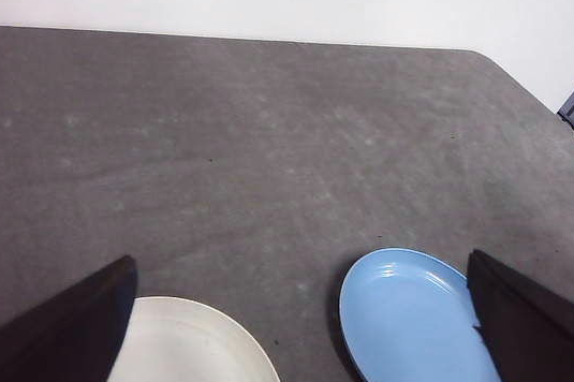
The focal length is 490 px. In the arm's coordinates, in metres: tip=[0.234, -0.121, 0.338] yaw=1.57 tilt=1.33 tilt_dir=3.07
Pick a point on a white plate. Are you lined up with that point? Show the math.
White plate: at (194, 364)
Going straight down, the gripper lands: below the image
Offset right in the image: about -0.004 m
Offset up in the image: about 0.152 m
Image right, in the arm's axes = (cos(yaw), sin(yaw)) = (cos(1.57), sin(1.57)) = (0.001, 1.000)
Image up, in the arm's axes = (-sin(yaw), cos(yaw)) = (-1.000, 0.001)
Move = offset right * image right + offset up * image up = -0.004 * (0.001, 1.000) + 0.152 * (-1.000, 0.001) = (-0.152, -0.004) m
Target = tip + move = (0.234, -0.121) + (-0.152, -0.004) = (0.082, -0.125) m
Distance to move = sqrt((-0.152)^2 + (-0.004)^2) = 0.152 m
Lined up (within 0.02 m)? 0.152 >= 0.02, so no
